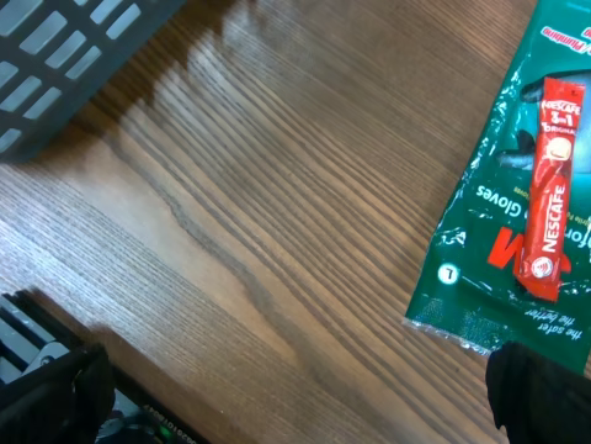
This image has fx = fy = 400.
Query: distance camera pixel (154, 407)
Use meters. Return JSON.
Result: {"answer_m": 0.296}
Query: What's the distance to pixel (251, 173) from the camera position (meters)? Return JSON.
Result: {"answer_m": 0.302}
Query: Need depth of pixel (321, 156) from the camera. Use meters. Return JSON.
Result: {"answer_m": 0.301}
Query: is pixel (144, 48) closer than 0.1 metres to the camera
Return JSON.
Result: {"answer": false}
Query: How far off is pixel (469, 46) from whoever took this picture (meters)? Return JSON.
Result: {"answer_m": 0.301}
